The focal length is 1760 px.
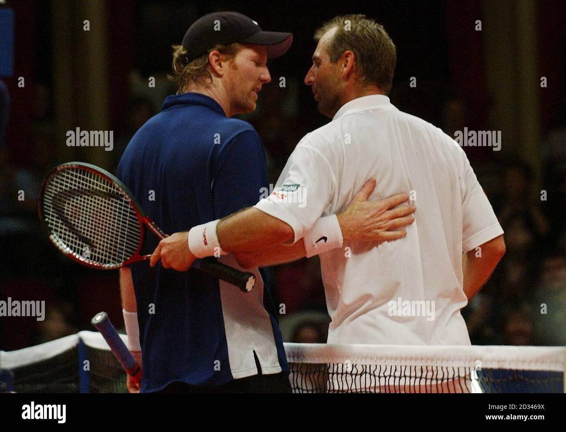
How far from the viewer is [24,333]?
10352 mm

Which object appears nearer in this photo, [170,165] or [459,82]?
[170,165]

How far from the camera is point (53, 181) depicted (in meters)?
5.36

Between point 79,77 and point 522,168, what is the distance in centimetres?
310

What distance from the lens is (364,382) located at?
498cm

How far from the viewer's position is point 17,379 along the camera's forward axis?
668 cm

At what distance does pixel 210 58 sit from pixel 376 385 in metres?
1.11

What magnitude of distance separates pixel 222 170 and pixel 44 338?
490 cm

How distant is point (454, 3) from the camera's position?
36.6ft

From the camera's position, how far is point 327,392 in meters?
5.19

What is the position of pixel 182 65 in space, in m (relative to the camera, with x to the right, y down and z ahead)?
(-0.31, -0.46, 5.44)

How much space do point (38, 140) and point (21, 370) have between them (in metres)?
4.58

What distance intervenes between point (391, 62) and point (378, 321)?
854mm

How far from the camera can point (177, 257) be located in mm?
4738

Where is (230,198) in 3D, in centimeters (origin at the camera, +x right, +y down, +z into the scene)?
(-14, -5, 475)

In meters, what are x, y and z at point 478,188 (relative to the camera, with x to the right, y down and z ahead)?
(0.59, -0.08, 5.32)

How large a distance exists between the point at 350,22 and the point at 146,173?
2.76ft

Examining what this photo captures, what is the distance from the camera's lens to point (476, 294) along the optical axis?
904 centimetres

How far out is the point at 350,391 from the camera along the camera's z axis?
5.02 m

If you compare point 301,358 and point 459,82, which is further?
point 459,82

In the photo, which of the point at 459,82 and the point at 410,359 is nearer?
the point at 410,359
